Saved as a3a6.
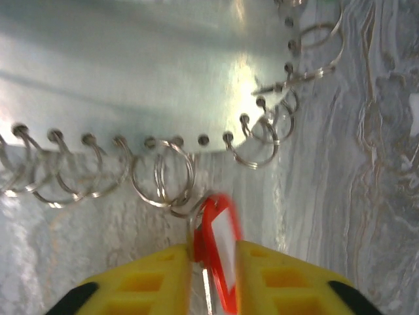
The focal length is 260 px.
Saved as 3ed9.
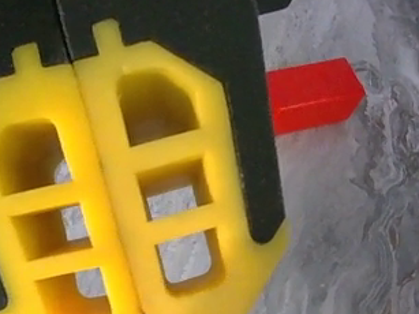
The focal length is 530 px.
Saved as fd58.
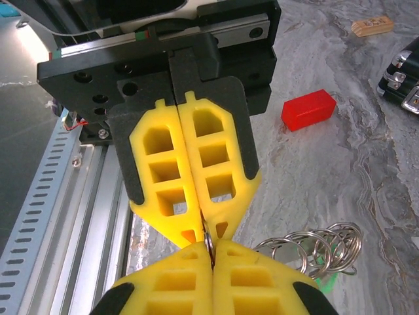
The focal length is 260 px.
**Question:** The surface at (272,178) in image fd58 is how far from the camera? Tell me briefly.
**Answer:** Around 299 millimeters.

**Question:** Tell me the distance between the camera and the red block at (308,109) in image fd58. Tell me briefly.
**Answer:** Around 318 millimeters.

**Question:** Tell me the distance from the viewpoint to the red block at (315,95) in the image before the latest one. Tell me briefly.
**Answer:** Its depth is about 327 millimeters.

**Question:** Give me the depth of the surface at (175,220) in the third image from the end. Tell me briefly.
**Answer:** Maybe 99 millimeters.

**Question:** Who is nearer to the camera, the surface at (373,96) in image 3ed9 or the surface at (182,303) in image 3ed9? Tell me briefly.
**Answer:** The closer one is the surface at (182,303) in image 3ed9.

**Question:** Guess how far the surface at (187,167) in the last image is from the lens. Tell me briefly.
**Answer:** About 97 millimeters.

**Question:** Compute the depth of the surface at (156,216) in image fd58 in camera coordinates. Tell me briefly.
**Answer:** About 96 millimeters.

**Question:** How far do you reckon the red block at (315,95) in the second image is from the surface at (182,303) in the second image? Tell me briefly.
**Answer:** They're about 260 millimeters apart.

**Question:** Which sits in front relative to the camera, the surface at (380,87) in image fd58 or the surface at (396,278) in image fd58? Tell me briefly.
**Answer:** The surface at (396,278) in image fd58.

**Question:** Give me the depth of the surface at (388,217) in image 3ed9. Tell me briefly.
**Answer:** Estimated at 327 millimeters.

